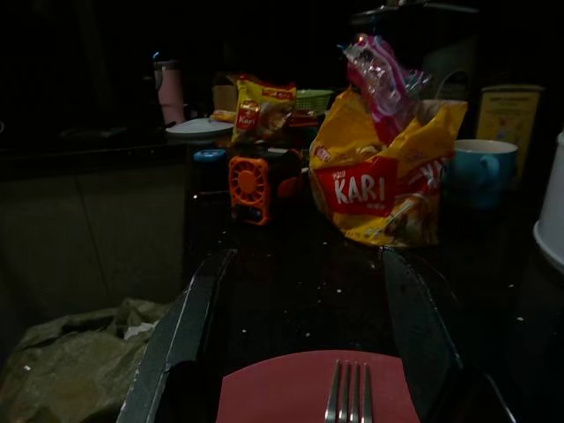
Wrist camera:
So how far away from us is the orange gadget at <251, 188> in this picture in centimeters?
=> About 44.2 cm.
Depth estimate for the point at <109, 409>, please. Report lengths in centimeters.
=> About 68.3 cm.
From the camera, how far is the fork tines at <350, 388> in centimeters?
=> About 19.2 cm.
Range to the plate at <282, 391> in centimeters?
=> About 20.2 cm.
